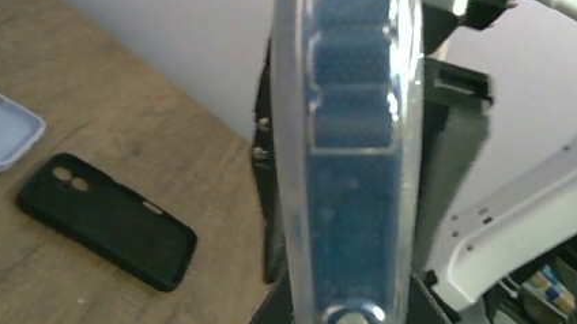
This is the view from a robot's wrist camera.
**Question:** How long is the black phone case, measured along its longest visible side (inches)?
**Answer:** close to 6.0 in

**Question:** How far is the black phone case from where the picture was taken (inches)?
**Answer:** 17.9 in, roughly.

